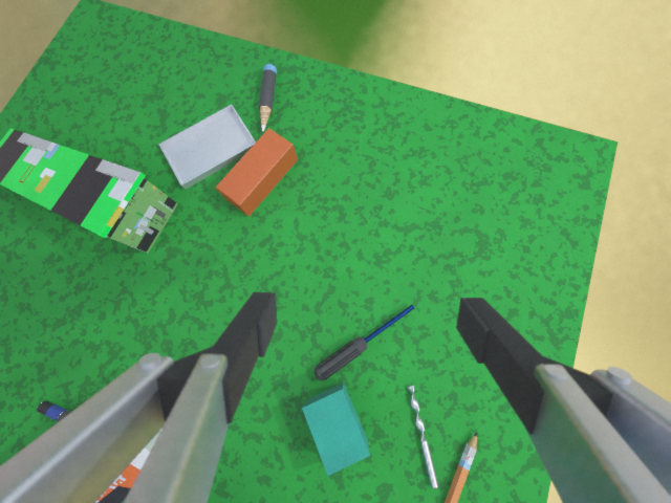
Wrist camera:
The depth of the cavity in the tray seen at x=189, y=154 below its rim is 0.8cm.
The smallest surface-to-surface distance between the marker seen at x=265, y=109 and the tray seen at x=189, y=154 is 1.3cm.
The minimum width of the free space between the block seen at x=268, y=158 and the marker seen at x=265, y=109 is 1.8cm.
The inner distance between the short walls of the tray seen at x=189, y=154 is 9.2cm.
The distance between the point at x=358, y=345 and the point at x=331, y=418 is 6.6cm.
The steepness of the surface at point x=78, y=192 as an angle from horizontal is 16°.
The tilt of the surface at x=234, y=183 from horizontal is 0°.
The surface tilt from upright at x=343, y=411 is 89°.
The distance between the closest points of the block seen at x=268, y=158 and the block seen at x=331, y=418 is 19.6cm.
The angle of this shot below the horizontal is 75°.
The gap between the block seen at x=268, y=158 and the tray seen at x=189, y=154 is 1.3cm.
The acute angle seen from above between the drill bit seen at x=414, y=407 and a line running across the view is 79°.
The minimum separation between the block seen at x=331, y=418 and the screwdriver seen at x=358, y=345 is 0.9cm.
